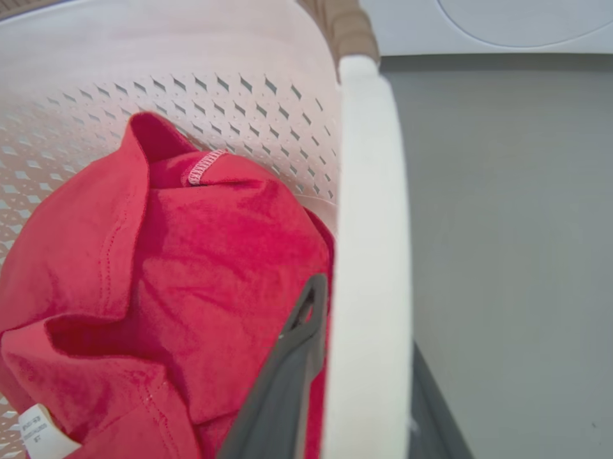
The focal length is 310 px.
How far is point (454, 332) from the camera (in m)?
0.181
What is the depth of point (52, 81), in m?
0.159
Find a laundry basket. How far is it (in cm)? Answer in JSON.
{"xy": [253, 71], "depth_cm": 14.4}
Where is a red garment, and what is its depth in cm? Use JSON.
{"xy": [156, 269], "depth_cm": 14.3}
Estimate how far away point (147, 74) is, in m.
0.157
